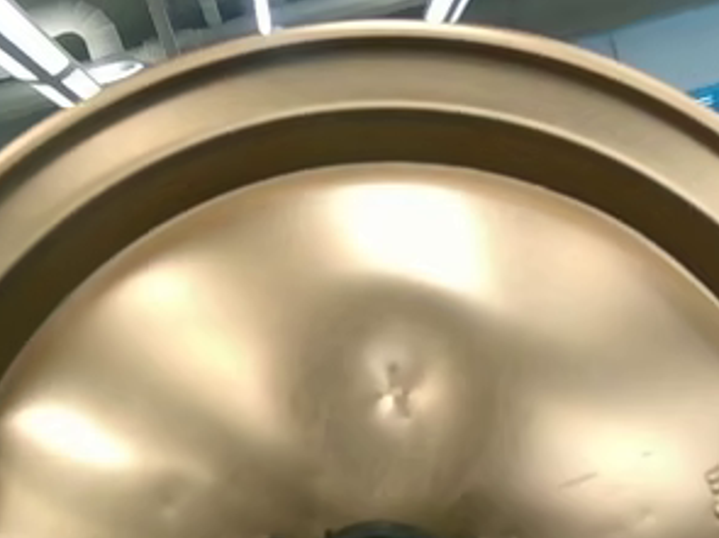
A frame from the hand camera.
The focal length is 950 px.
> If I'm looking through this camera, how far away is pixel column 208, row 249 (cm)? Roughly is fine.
15 cm
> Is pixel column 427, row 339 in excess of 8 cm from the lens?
yes
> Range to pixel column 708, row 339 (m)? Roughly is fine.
0.14 m
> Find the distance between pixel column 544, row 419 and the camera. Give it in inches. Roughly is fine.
5 in
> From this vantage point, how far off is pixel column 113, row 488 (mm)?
144 mm
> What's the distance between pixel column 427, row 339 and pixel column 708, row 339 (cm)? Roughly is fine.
4 cm
